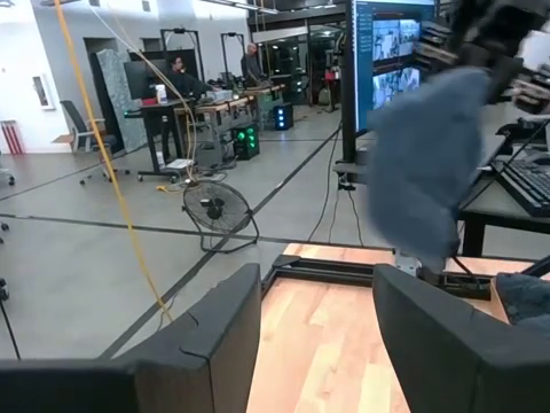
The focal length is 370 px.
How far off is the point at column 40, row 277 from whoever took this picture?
Approx. 107.7in.
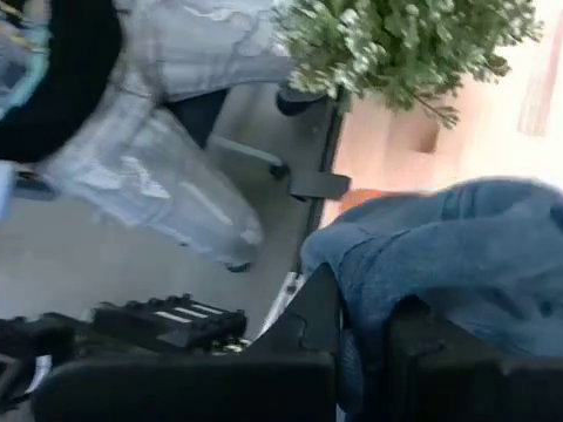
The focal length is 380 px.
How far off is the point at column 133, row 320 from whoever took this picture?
Approx. 15.9in.
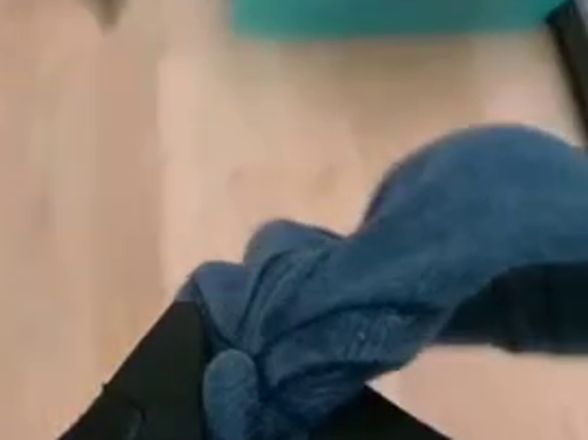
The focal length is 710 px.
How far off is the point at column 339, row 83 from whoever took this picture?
Approx. 21.2in.
